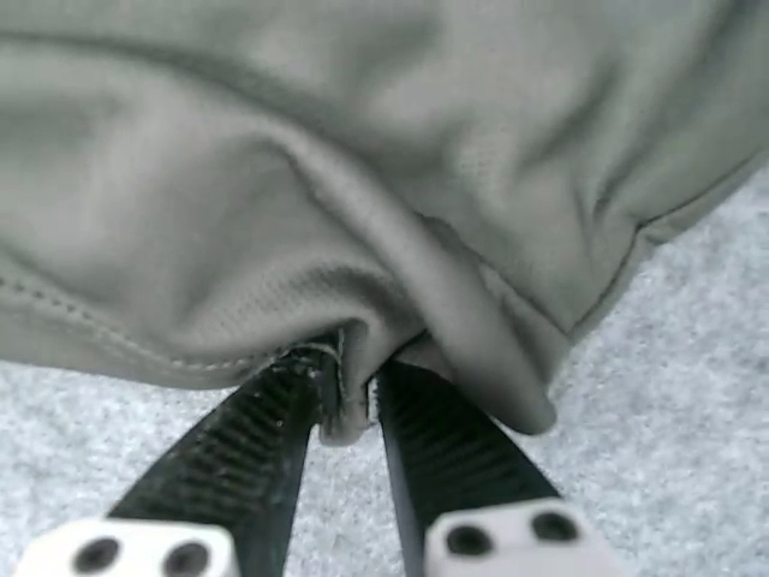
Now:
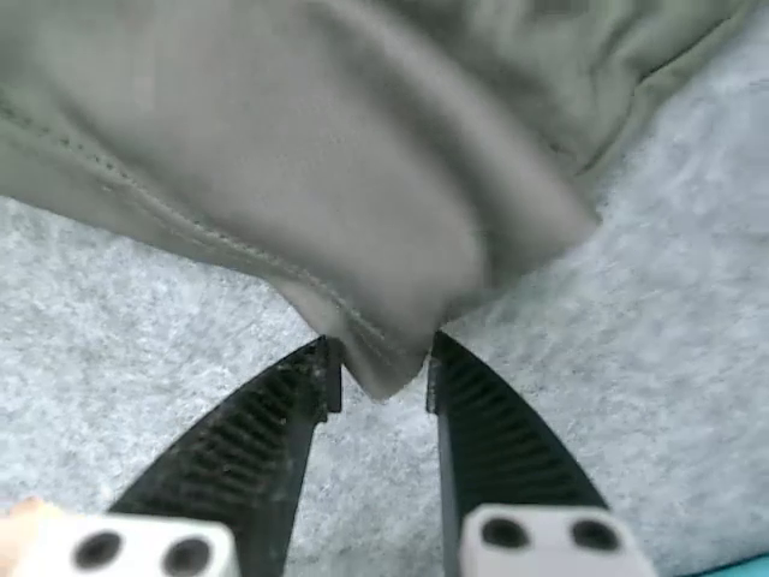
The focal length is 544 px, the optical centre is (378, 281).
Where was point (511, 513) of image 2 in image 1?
on the gripper
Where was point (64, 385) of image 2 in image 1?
[11, 501]
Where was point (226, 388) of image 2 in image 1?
hidden
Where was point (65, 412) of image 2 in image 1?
[13, 529]
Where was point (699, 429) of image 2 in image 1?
[686, 546]
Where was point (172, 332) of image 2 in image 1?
[126, 449]
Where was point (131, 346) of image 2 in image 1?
[82, 464]
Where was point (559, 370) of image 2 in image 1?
hidden
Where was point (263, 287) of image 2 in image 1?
hidden
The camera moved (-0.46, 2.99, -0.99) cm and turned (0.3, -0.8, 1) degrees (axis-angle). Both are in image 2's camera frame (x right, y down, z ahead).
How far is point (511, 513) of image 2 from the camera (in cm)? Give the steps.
Same point in image 1: it moves with the camera, so can't triangulate
Estimated depth ≈ 8.0 cm
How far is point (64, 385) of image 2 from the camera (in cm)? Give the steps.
Same point in image 1: (11, 501)
Lens distortion: small
Without the rotation = (11, 501) rotated by (-0.3, 0.8, -1) degrees = (25, 509)
Disparity in y = 509 − 385 = 124 px
Pixels from centre = 509 − 281 = 228 px
Depth = (focal length × move down − pixels from centre × move ahead) ÷ disparity = (544 × 2.99 − 228 × (-0.99)) ÷ 124 = (1626.56 − (-225.72)) ÷ 124 = 1852.28 ÷ 124 = 14.9 cm
